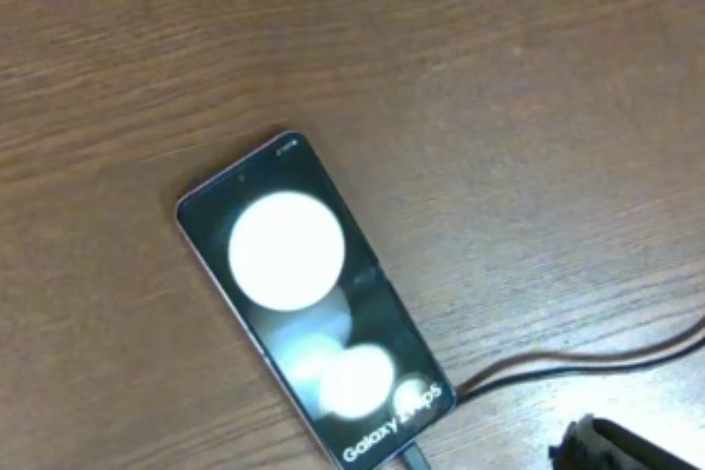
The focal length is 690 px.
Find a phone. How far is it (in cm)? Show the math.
Pixel: (264, 218)
Opposite edges: (232, 166), (409, 441)
Apparent size = √((409 − 232)² + (441 − 166)²) = 327 px
True size ≈ 16.2 cm
Depth = focal length × true size / apparent size = 690 × 16.2 / 327 = 34.2 cm
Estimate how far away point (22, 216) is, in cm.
29.8
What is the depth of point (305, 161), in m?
0.318
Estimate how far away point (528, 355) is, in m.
0.365
